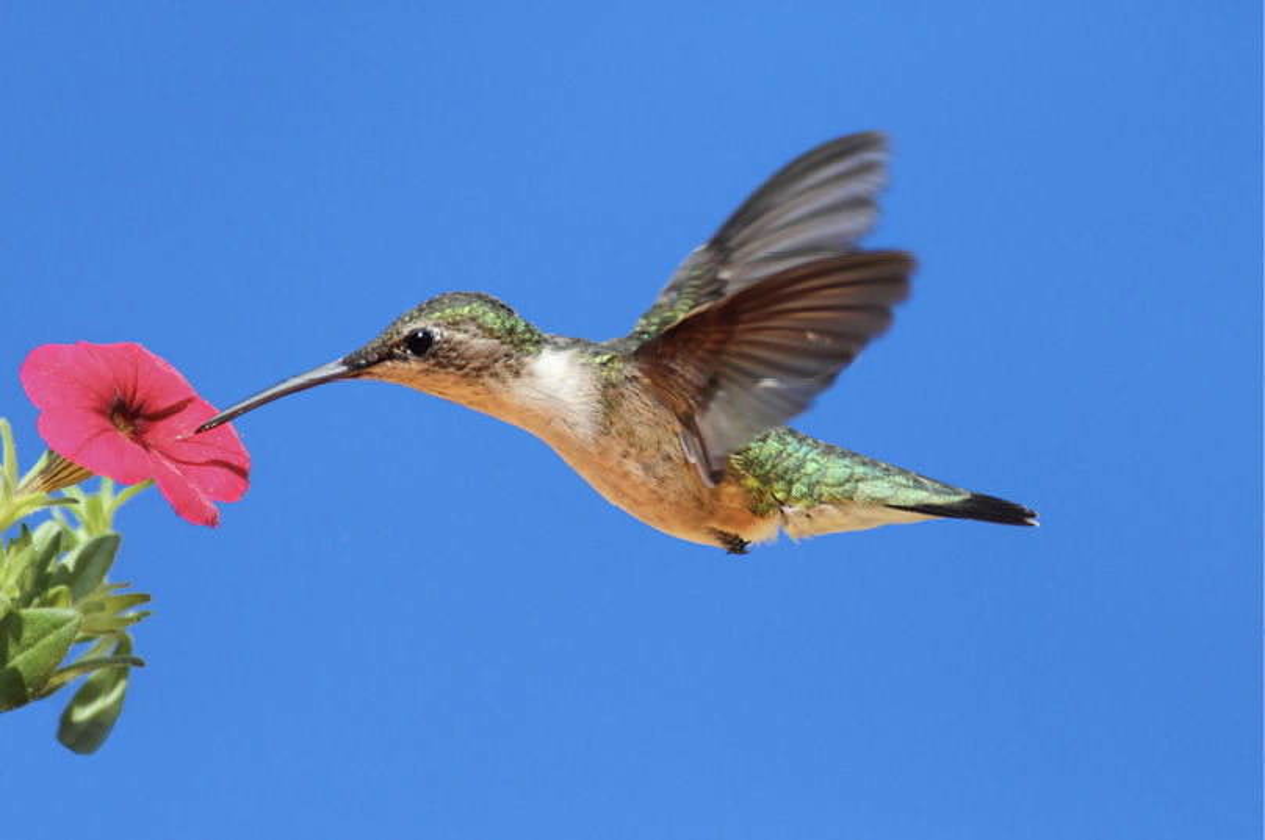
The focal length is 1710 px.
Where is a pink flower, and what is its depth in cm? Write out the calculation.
Position in the image: (135, 424)
Edge pixels: (27, 357), (245, 491)
Span in the image = sqrt((245 - 27)**2 + (491 - 357)**2) = 256 px
True span ~ 2.6 cm
Distance = focal length * true span / span in the image = 1710 * 2.6 / 256 = 17.4 cm
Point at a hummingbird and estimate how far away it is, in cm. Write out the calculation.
Position in the image: (700, 369)
Edge pixels: (205, 426), (1032, 513)
Span in the image = sqrt((1032 - 205)**2 + (513 - 426)**2) = 832 px
True span ~ 9.3 cm
Distance = focal length * true span / span in the image = 1710 * 9.3 / 832 = 19.1 cm
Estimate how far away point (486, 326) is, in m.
0.185
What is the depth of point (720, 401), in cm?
18.7
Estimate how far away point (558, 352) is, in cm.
19.4
